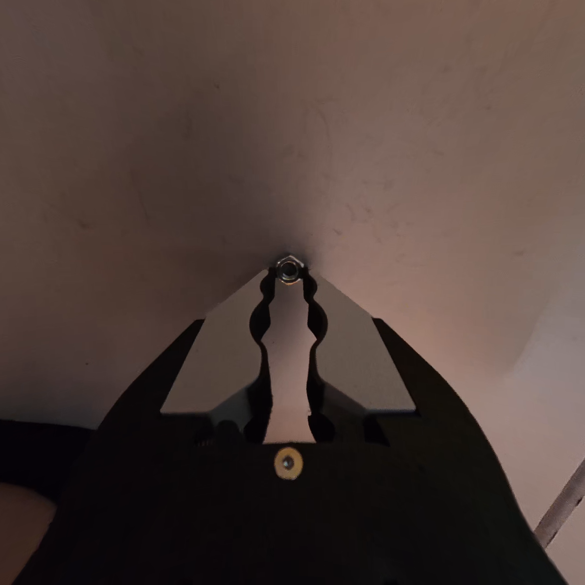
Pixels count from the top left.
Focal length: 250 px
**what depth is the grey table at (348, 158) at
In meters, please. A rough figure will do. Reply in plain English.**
The grey table at (348, 158) has a depth from the camera of 0.14 meters.

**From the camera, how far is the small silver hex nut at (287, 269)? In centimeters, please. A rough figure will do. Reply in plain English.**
In camera coordinates, the small silver hex nut at (287, 269) has a depth of 15 centimeters.

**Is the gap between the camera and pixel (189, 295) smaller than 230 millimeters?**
yes

